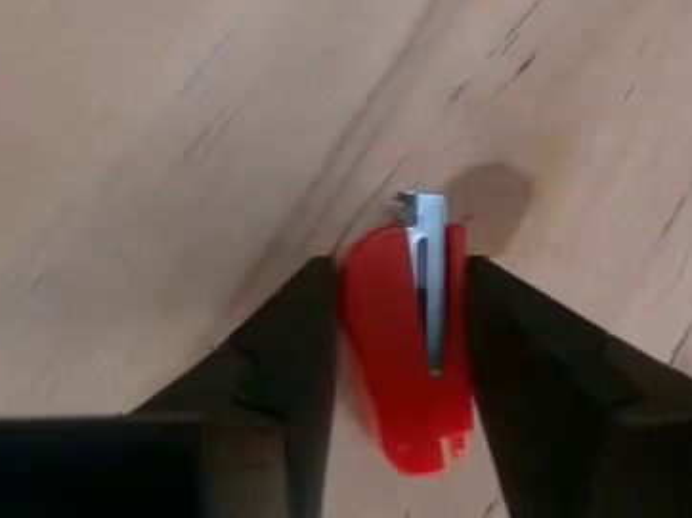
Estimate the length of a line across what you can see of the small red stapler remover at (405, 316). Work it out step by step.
Real span: about 4.9 cm
Endpoints: (399, 196), (413, 474)
Span in pixels = sqrt((413 - 399)^2 + (474 - 196)^2) = 278 px
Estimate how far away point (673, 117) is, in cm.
13.1
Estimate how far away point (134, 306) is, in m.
0.11
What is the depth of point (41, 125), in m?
0.11
